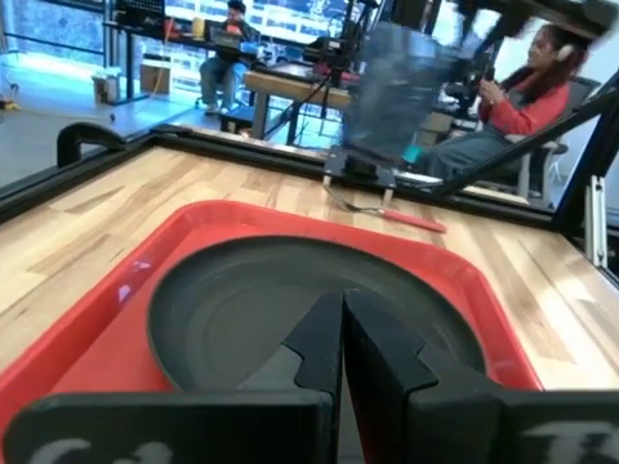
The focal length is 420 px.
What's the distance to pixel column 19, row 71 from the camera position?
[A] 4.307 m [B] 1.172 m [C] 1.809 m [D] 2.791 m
[A]
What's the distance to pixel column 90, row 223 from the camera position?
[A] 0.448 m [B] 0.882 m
[A]
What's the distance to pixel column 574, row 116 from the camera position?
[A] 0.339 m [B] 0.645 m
[B]
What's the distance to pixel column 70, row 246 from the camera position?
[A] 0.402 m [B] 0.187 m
[A]
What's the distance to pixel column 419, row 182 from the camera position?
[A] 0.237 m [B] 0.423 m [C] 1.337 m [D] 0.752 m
[D]
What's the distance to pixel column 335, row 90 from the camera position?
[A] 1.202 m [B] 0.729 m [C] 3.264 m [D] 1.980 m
[D]
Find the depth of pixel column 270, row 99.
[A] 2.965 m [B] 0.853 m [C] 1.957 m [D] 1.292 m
[C]
